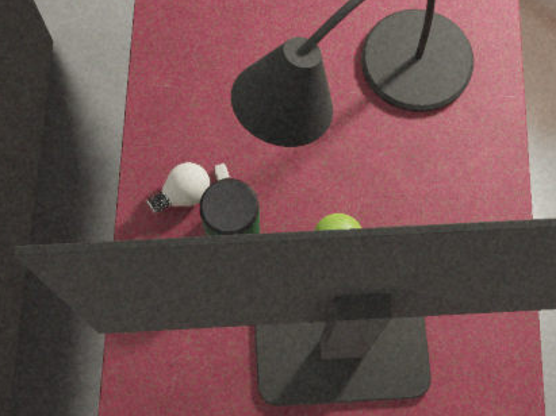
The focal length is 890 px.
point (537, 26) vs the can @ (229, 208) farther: Point (537, 26)
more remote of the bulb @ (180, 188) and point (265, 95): The bulb @ (180, 188)
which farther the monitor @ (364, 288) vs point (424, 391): Point (424, 391)
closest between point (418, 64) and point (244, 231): Point (244, 231)
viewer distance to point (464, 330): 115.5 centimeters
